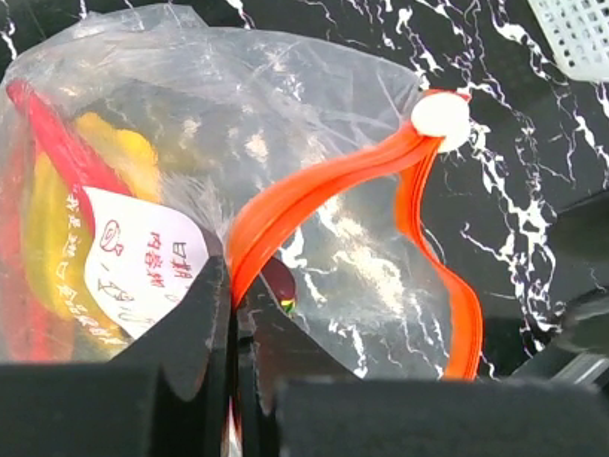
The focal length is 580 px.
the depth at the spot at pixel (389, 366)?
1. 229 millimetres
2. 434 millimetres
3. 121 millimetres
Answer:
2
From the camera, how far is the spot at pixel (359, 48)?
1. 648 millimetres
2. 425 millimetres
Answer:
2
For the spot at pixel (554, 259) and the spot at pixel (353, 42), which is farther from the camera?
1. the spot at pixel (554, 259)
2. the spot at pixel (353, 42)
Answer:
1
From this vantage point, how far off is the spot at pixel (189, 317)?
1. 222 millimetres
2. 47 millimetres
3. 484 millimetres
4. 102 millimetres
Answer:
4
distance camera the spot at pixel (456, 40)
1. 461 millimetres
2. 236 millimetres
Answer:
1
